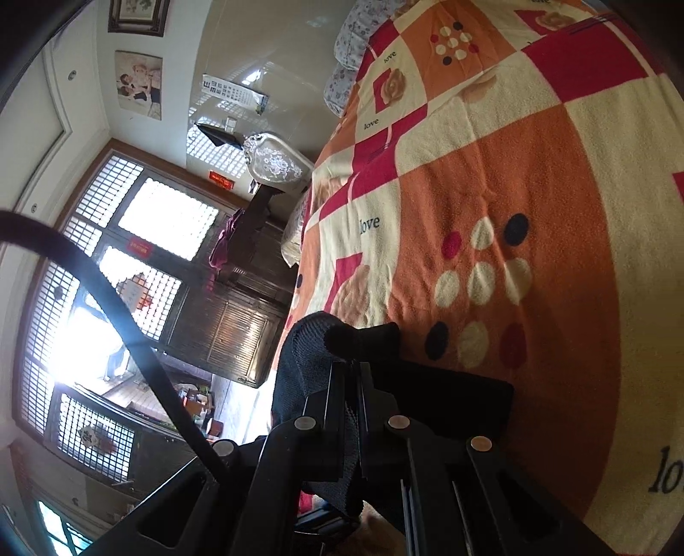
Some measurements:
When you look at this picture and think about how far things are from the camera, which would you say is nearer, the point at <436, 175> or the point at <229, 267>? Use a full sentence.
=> Comparing the point at <436, 175> and the point at <229, 267>, the smaller distance from the camera belongs to the point at <436, 175>.
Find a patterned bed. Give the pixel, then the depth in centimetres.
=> <534, 170>, 17 cm
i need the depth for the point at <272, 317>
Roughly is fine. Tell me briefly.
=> The scene depth at the point at <272, 317> is 267 cm.
